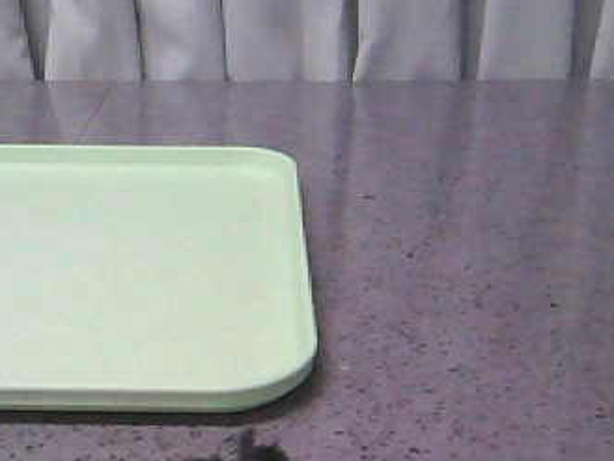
1. I need the actual distance from point 295,2 to point 247,293, not the on-screen one. Tell me briefly.
Measured in 3D, the distance from point 295,2 to point 247,293 is 16.3 inches.
2. How far away from the viewer does point 198,264 sit? Tell me briefly.
In this image, the depth of point 198,264 is roughly 15.8 inches.
3. Depth of point 150,396 from the viewer? Tell me briefly.
Along the camera's viewing axis, point 150,396 is 11.2 inches out.
4. What's the depth to point 538,269? Tell me briefly.
The camera sees point 538,269 at a depth of 16.2 inches.
5. How far does point 247,293 lie from the point of view of this shot? Tell me briefly.
From where the picture was taken, point 247,293 is about 14.8 inches away.
